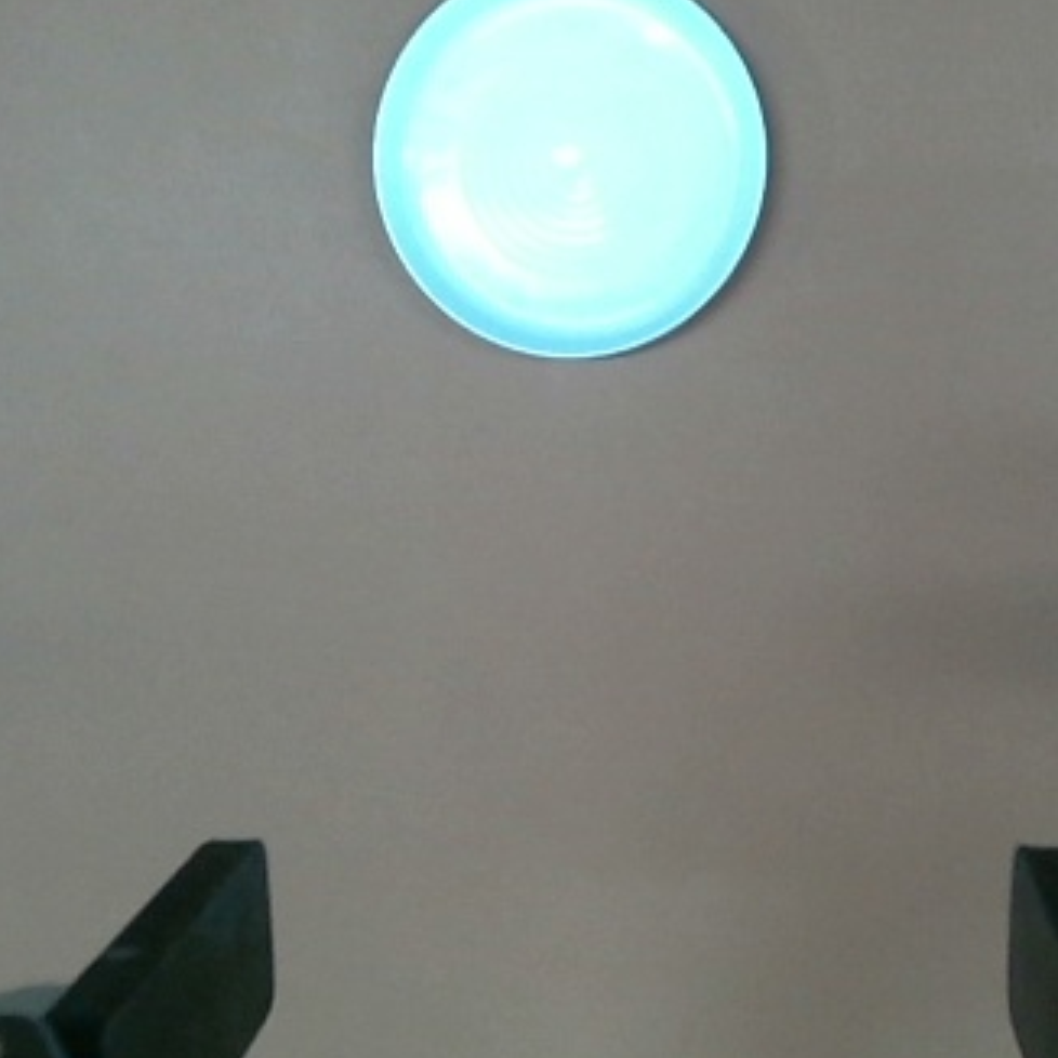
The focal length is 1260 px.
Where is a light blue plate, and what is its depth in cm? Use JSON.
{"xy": [566, 121], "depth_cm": 59.4}
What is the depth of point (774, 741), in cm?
63.4
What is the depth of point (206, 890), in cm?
13.6
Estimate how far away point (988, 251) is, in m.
0.605
